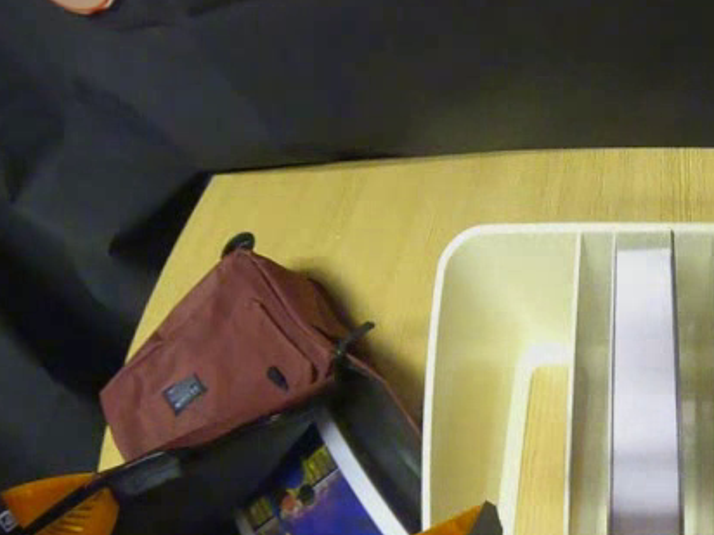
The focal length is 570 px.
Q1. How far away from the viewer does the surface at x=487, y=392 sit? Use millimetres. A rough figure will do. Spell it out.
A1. Three hundred ninety-nine millimetres.

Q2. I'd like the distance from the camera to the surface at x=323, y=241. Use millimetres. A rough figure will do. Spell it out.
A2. Six hundred sixty-three millimetres.

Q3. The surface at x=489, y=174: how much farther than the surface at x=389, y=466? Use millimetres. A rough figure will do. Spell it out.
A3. One hundred ninety-three millimetres.

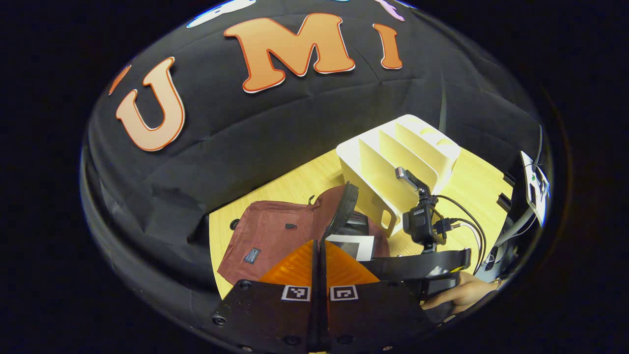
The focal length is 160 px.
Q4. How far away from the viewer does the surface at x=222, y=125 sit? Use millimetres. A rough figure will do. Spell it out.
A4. Three hundred seventy-three millimetres.

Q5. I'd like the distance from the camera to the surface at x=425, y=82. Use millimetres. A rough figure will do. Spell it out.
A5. Five hundred fifty-nine millimetres.

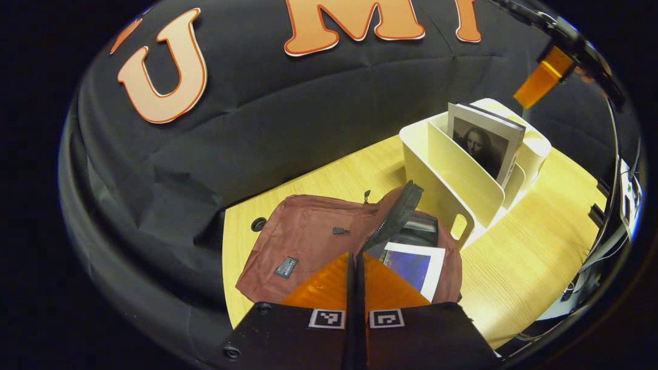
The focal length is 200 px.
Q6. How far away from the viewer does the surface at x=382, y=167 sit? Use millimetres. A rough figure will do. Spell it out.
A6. Five hundred seventy-three millimetres.

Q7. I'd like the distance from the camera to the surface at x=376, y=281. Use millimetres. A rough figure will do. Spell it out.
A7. Ninety-eight millimetres.

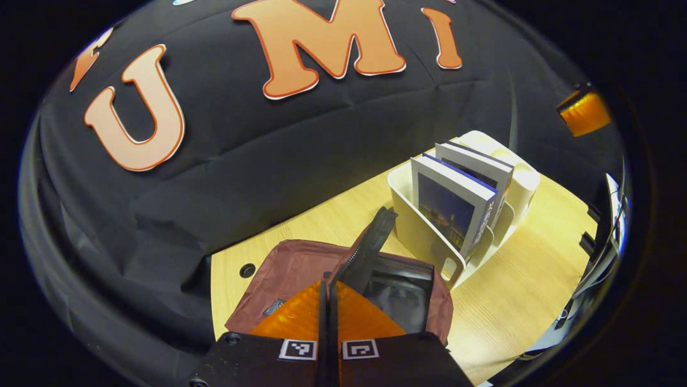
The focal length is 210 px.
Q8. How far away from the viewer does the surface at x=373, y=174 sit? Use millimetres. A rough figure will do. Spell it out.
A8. Six hundred sixty-two millimetres.

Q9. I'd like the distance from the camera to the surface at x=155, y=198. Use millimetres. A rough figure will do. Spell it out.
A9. Three hundred sixty-five millimetres.

